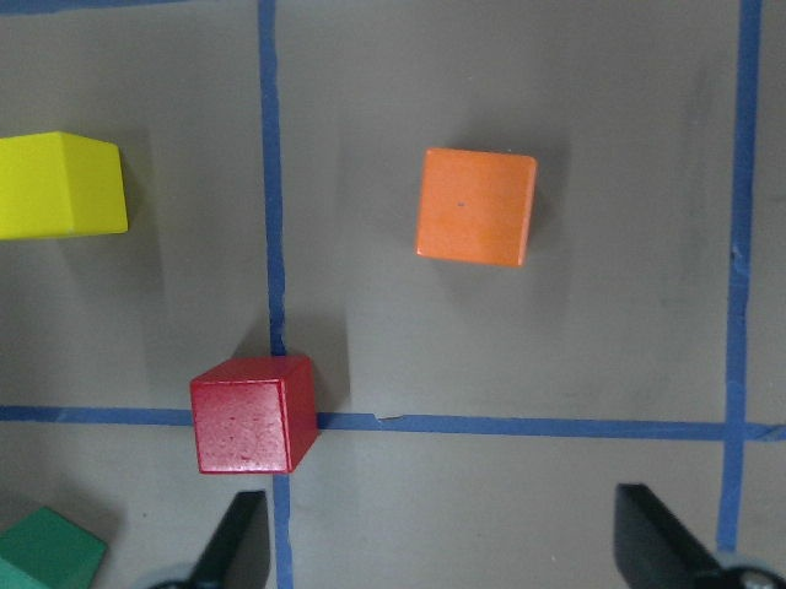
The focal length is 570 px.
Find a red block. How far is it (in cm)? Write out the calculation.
Pixel: (252, 404)
Edges: (194, 421), (315, 411)
Size in pixels = sqrt((315 - 194)^2 + (421 - 411)^2) = 121 px
Physical size: about 6.4 cm
Distance from the camera = focal length * physical size / size in pixels = 570 * 6.4 / 121 = 30.1 cm
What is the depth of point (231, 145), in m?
0.312
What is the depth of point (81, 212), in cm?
28.3
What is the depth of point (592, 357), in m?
0.301
